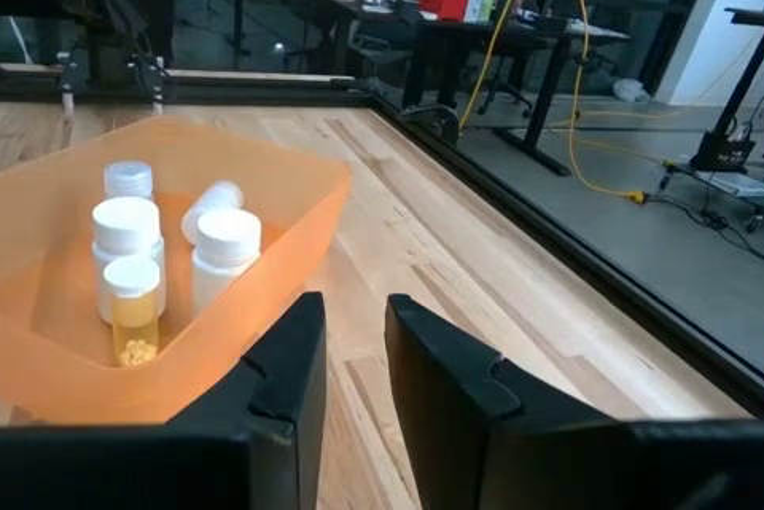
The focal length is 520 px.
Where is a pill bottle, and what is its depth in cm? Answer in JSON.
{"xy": [225, 196], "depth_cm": 40.1}
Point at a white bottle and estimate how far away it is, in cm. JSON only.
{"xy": [228, 249], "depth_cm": 27.5}
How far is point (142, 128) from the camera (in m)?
0.428
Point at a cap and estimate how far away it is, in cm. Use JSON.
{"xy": [132, 271], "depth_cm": 25.0}
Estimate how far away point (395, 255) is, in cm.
41.6
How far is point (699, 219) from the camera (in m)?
2.717
